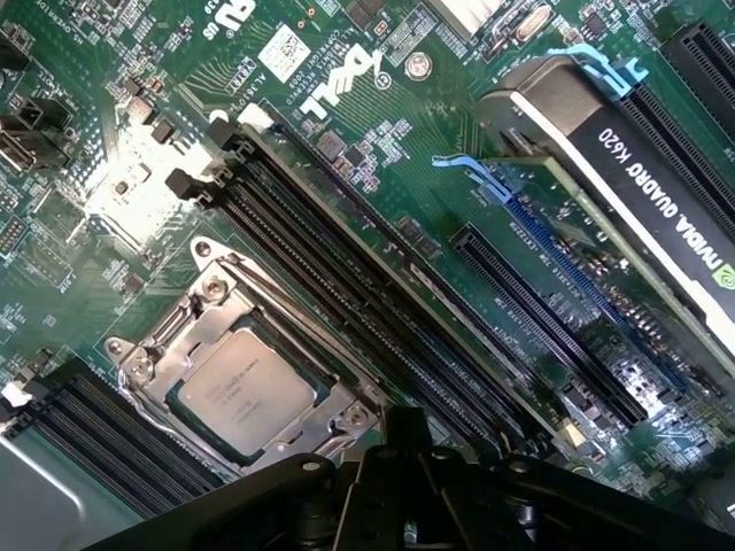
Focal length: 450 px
The green motherboard at <379, 183> is at a depth of 14.8 cm.
Of the spot at pixel <275, 240> and the spot at pixel <191, 165>, the more distant from the viewpoint is the spot at pixel <275, 240>.
The camera's distance to the spot at pixel <312, 534> comes out to 9.4 cm.
The picture puts the spot at pixel <597, 272> at a depth of 10.1 cm.
